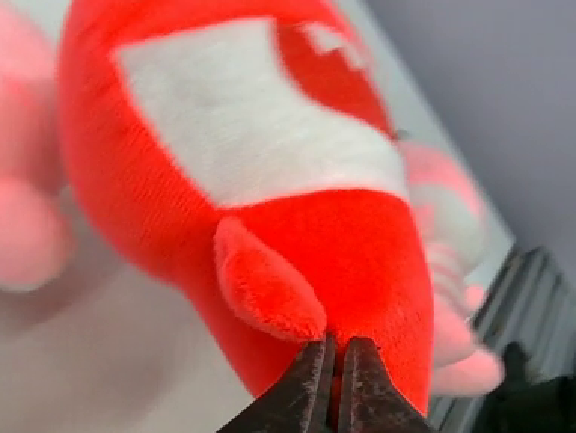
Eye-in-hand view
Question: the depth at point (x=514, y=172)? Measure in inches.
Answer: approximately 26.5 in

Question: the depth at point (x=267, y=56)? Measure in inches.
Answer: approximately 6.6 in

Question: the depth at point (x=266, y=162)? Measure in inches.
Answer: approximately 6.4 in

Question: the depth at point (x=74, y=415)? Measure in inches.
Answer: approximately 9.7 in

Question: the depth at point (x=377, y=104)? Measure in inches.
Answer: approximately 7.4 in

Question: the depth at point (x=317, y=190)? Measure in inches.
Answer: approximately 6.4 in

